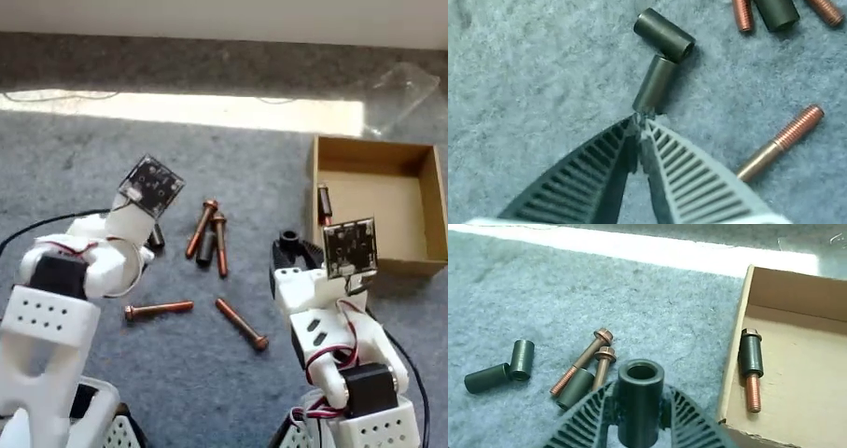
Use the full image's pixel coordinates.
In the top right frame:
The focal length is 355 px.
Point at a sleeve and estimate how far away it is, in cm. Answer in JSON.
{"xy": [659, 84], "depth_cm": 20.1}
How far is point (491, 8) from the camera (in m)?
0.25
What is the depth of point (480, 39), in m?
0.25
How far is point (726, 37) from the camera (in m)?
0.21
